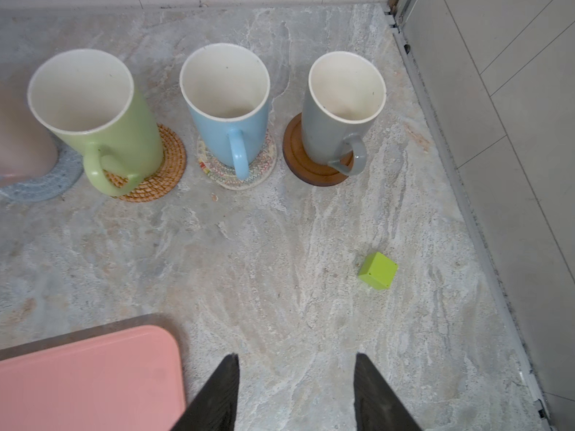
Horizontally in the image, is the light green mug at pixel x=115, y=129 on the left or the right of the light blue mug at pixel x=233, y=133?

left

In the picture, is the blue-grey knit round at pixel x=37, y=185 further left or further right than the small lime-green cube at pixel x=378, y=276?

left

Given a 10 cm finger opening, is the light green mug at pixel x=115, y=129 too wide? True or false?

False.

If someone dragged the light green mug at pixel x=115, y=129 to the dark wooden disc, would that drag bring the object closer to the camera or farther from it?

farther

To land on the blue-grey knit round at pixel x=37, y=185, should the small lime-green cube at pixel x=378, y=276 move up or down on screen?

up

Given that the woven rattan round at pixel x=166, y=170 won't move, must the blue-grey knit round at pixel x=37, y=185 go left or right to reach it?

right

